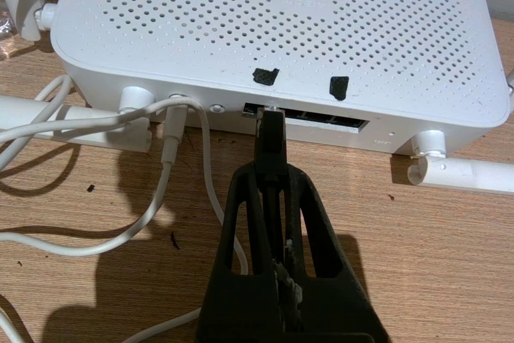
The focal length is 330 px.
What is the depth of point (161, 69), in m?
0.127
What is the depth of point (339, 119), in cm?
14.8
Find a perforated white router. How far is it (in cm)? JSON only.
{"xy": [411, 48], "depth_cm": 14.4}
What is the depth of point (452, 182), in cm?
14.0
